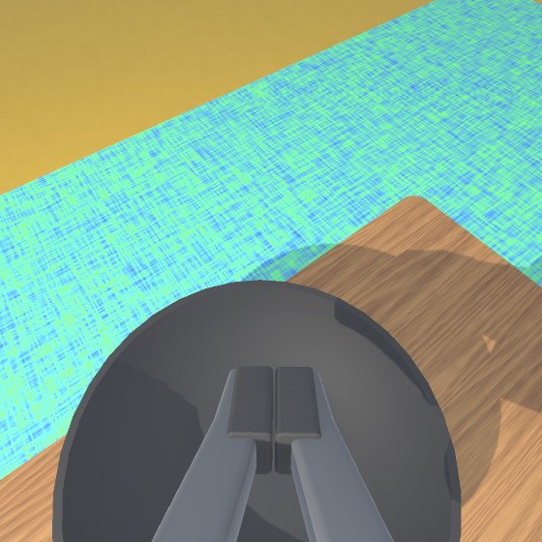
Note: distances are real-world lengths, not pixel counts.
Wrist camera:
Prompt: How far is pixel [151, 39] away from pixel [23, 243]? No need to be exact.
Response: Close to 192 centimeters.

Prompt: I need to know which of pixel [339, 226] and the bowl at pixel [181, 393] is farther from the camera.
Response: Pixel [339, 226] is the farther one.

Prompt: how far away is pixel [529, 318] from the bowl at pixel [181, 393]
No need to be exact.
Response: Looks like 18 centimeters.

Prompt: What's the straight distance from pixel [183, 175] over to pixel [15, 162]? No need to be exact.
Response: About 143 centimeters, straight-line.

Prompt: What's the range from the camera to pixel [15, 162]? No need to be exact.
Response: It's 134 centimeters away.

